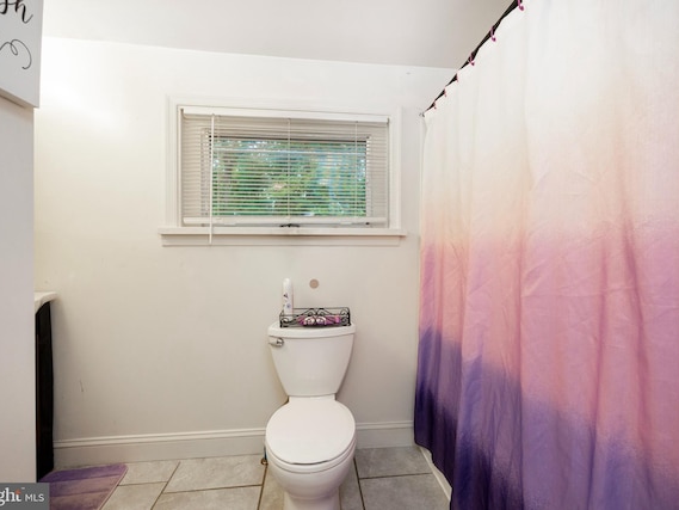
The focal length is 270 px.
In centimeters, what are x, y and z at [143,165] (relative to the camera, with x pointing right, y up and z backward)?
(-99, 45, -142)

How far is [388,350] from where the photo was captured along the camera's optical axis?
5.00ft

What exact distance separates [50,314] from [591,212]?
2147mm

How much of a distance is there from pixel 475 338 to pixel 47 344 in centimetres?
190

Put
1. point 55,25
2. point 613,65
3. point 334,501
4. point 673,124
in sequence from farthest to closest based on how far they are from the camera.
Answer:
point 55,25 → point 334,501 → point 613,65 → point 673,124

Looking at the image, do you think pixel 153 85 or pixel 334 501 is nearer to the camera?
pixel 334 501

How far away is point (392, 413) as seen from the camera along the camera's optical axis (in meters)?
1.53

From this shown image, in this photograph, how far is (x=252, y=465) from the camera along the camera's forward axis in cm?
141

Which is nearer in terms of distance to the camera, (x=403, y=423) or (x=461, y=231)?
(x=461, y=231)

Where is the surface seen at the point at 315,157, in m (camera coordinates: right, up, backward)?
(-0.13, 0.53, -1.50)

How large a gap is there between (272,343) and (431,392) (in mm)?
813

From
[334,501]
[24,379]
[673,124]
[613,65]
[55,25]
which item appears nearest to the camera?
[673,124]

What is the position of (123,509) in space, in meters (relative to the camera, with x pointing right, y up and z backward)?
(-0.90, -1.07, -1.18)

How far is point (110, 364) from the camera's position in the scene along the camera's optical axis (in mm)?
1430

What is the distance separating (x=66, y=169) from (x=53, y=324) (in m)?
0.77

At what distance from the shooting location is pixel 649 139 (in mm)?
457

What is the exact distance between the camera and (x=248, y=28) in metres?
1.29

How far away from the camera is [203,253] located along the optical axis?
1455 mm

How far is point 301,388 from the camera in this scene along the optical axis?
1284 millimetres

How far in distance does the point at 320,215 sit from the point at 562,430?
4.11ft

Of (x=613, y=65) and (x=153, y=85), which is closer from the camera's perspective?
(x=613, y=65)

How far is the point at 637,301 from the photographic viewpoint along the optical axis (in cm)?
49

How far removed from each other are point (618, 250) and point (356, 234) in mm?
1072
